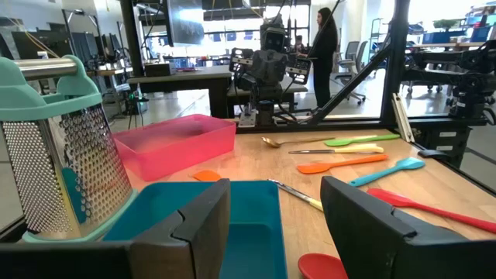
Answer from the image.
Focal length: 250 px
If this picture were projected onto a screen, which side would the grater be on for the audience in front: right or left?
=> left
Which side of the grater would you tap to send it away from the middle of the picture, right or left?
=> right
